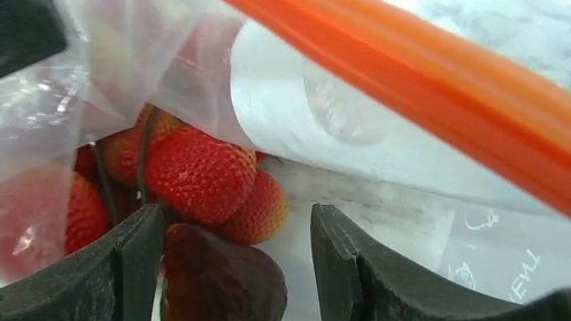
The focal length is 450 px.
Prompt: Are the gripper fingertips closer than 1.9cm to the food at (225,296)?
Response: No.

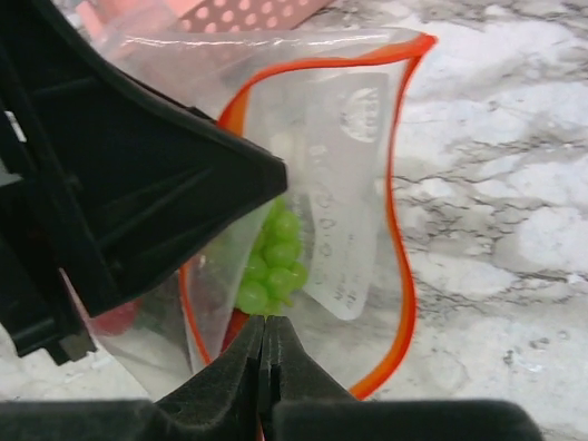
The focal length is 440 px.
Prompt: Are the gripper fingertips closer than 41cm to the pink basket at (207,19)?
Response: Yes.

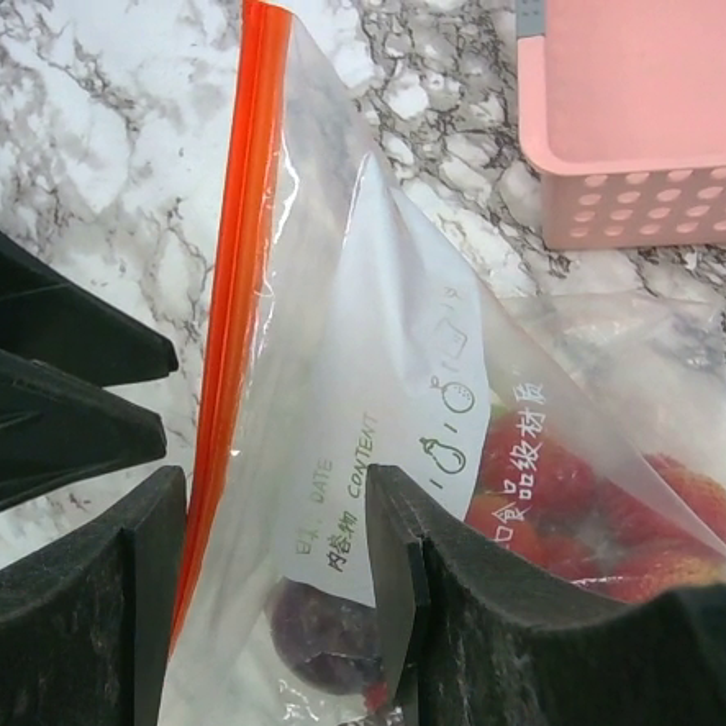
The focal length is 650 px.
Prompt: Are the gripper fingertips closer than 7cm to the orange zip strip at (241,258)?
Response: Yes.

